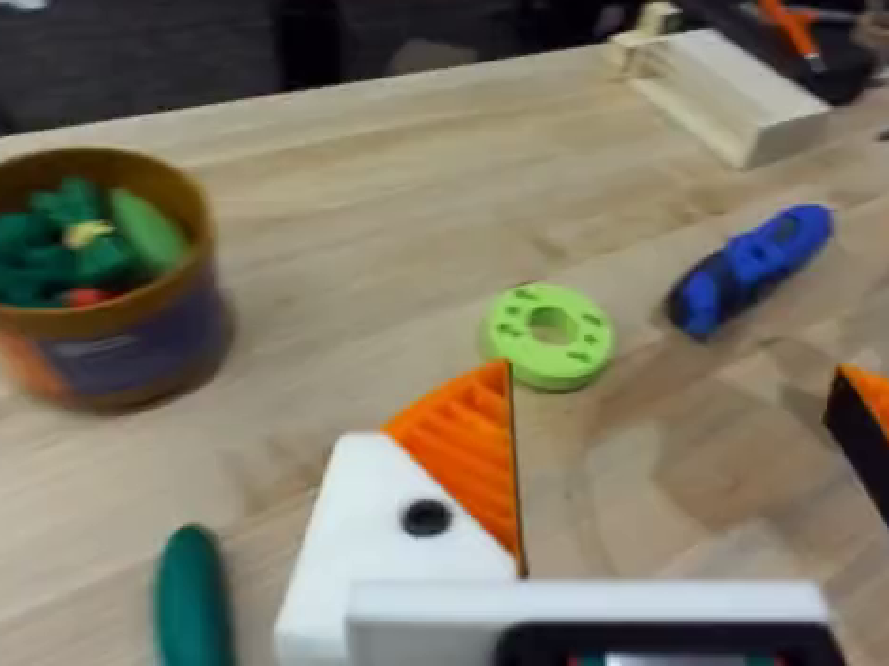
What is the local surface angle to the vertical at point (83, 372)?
about 6°

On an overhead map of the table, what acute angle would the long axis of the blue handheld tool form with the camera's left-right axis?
about 37°

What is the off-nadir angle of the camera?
about 42°

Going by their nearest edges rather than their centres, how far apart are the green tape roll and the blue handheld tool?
about 5.3 cm

